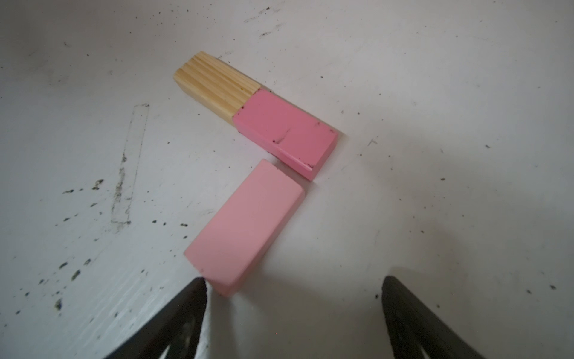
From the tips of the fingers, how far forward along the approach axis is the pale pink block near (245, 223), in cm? Roughly 2.1 centimetres.
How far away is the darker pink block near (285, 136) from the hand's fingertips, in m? Roughly 0.078 metres.
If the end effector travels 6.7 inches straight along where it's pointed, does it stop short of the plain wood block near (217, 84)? No.
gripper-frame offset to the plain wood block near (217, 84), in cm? Left 5.3 centimetres / up 7.9 centimetres / forward 8.8 centimetres.
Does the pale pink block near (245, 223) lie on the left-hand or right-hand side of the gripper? Left.
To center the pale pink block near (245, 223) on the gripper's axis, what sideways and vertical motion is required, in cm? Left 2.5 centimetres / up 2.0 centimetres.
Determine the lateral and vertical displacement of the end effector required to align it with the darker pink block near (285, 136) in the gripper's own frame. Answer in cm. Left 0.5 centimetres / up 5.3 centimetres.
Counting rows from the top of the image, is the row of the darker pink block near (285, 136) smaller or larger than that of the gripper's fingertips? Smaller.
